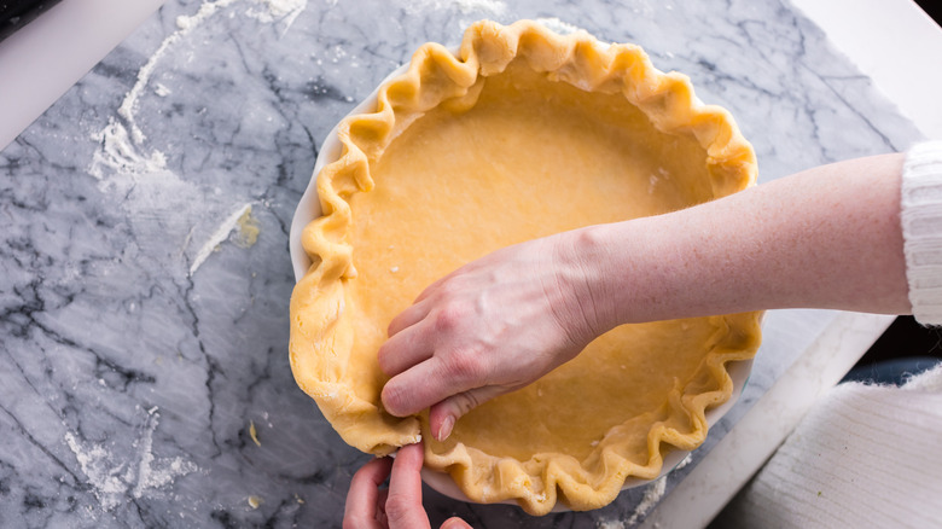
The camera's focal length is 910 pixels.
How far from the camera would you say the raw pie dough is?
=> 523 mm
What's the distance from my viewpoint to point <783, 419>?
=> 573 mm
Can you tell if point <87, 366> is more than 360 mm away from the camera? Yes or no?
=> yes
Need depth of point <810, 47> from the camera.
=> 617 mm
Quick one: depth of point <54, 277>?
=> 553 mm
